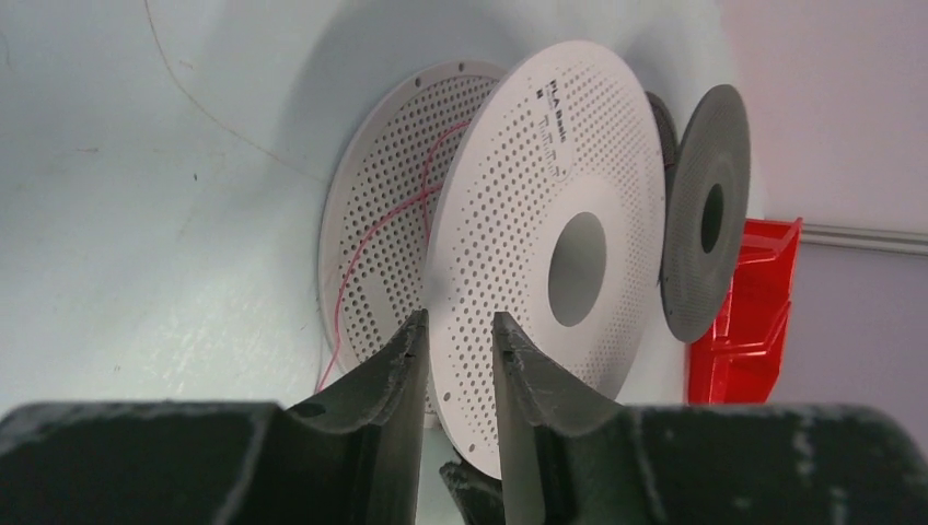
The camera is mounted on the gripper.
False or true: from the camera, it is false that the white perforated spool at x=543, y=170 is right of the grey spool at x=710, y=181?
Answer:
true
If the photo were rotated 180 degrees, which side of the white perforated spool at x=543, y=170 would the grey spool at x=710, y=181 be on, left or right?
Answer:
left
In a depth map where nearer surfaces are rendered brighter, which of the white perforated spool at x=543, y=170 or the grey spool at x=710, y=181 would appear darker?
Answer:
the grey spool
